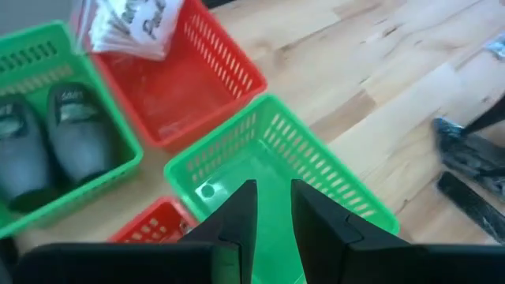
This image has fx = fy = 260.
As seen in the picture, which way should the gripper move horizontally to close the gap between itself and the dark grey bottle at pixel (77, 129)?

left

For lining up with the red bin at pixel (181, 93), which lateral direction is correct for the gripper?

left

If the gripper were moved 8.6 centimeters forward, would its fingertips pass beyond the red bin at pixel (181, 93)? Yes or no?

no

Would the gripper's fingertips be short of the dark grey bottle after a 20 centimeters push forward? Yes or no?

no

